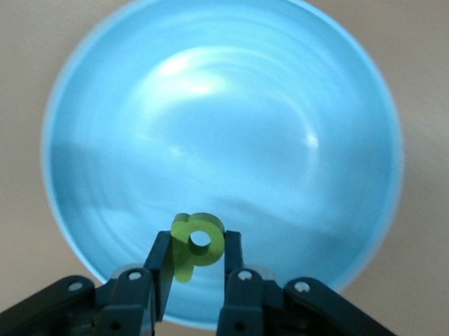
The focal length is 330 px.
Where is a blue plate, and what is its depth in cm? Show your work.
Location: (220, 99)
Opposite edges: (44, 126), (400, 139)
Size in pixels = √((400 − 44)² + (139 − 126)²) = 356 px
Actual size ≈ 19.6 cm
Distance = focal length × actual size / size in pixels = 330 × 19.6 / 356 = 18.2 cm
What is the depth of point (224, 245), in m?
0.148
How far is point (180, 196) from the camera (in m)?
0.207
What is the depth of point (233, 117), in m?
0.199
